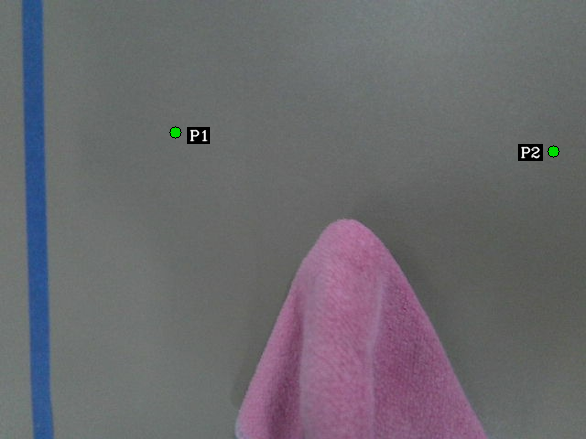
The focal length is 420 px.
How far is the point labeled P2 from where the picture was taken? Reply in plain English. I'd say 7.4 inches.
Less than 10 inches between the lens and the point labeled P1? yes
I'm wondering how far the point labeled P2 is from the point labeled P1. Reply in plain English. Around 6.7 inches.
